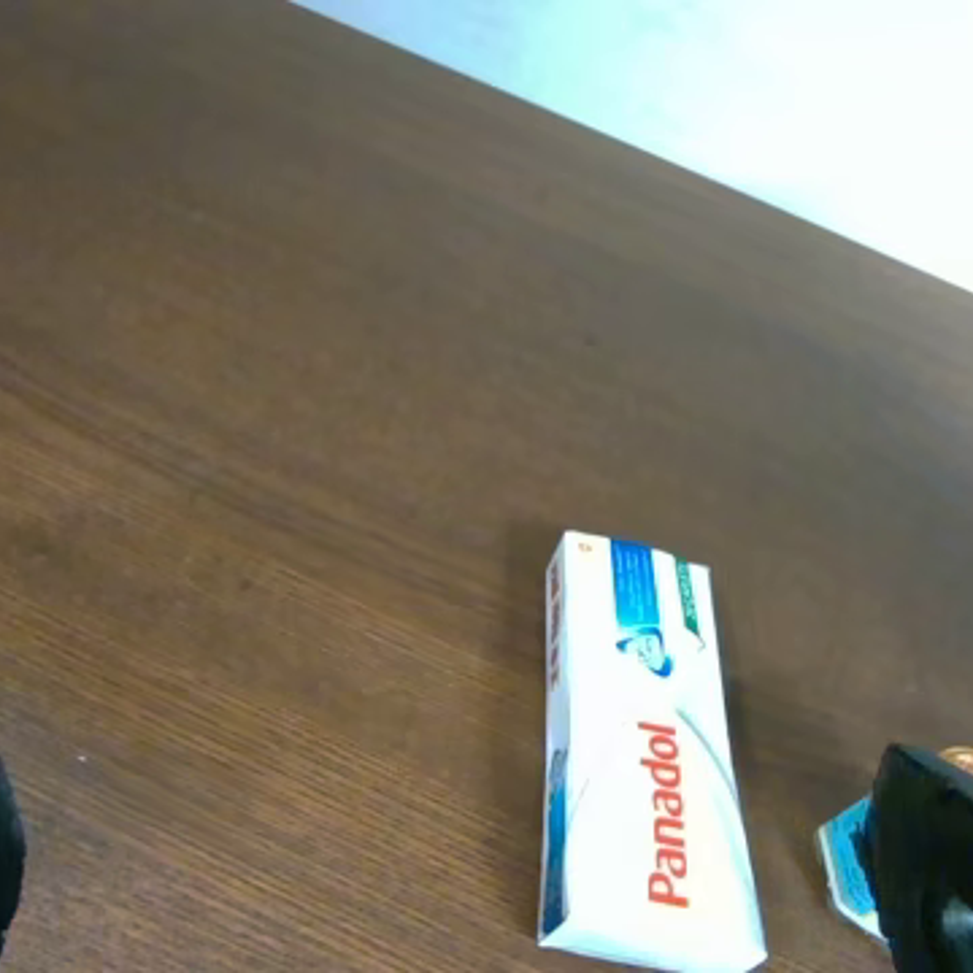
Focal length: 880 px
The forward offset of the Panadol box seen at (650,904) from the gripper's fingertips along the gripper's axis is 0.072 m.
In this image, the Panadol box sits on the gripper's right.
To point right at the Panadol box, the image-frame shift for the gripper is down.
